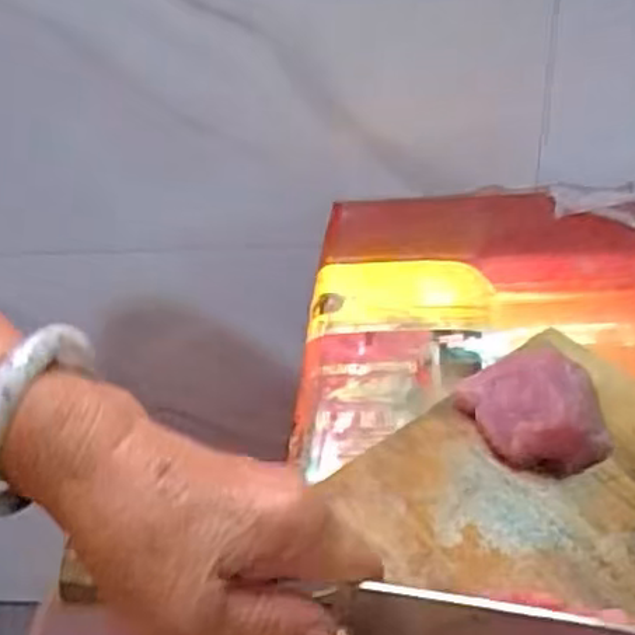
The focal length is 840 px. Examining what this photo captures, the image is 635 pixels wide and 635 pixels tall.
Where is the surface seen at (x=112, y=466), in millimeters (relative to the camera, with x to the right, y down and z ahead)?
(-71, 51, 302)

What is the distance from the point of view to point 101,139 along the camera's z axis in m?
0.683

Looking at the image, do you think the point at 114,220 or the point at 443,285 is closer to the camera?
the point at 443,285

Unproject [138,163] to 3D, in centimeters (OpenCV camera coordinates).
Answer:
(-14.9, -13.0, 69.6)

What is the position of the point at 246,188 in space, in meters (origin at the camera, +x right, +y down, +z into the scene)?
(-0.060, -0.111, 0.704)

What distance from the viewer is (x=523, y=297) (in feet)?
1.979

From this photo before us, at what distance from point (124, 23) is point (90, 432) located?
39.8 centimetres

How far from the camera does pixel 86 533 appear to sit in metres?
0.302

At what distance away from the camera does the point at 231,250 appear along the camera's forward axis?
2.457 feet

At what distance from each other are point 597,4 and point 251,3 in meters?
0.256

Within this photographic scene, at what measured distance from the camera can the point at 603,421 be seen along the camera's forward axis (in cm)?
47.2

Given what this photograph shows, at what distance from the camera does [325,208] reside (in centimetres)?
71.7

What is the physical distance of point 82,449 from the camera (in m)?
0.301

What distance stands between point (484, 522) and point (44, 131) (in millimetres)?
467

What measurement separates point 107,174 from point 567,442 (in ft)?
1.451

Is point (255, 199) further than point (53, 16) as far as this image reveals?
Yes

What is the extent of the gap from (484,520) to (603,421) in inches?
3.54

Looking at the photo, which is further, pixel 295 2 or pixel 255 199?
pixel 255 199

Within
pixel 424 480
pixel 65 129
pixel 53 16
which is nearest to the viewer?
pixel 424 480

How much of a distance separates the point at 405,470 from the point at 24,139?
0.427 metres

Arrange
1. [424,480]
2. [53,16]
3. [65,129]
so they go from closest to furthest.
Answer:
[424,480] → [53,16] → [65,129]

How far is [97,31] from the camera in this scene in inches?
23.93

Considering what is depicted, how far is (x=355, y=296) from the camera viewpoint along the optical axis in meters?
0.619
